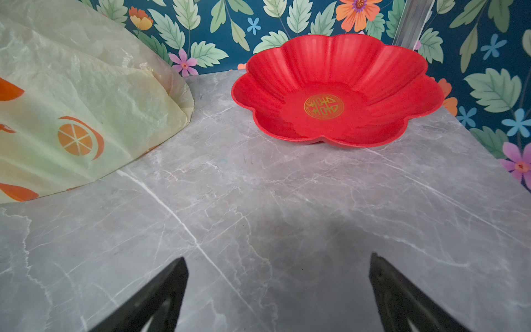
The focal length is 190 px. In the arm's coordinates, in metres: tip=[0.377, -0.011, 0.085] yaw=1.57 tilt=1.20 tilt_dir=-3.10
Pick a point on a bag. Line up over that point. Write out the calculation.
Bag: pixel (94, 100)
Where the gripper would land: (285, 293)
Gap right in the picture ≈ -0.186 m
Gap up in the picture ≈ 0.147 m
Picture right, in the arm's axes = (cos(yaw), sin(yaw)) = (cos(1.57), sin(1.57)) = (0.001, 1.000)
Picture up, in the arm's axes = (-sin(yaw), cos(yaw)) = (-1.000, 0.001)
Move = gap right · picture right + gap up · picture up = -0.186 · (0.001, 1.000) + 0.147 · (-1.000, 0.001) = (-0.147, -0.186) m
Goal = tip + move = (0.377, -0.011) + (-0.147, -0.186) = (0.230, -0.197) m
Distance to move = √((-0.147)² + (-0.186)²) = 0.237 m
Lined up to begin with (within 0.02 m)? 0.237 ≥ 0.02, so no
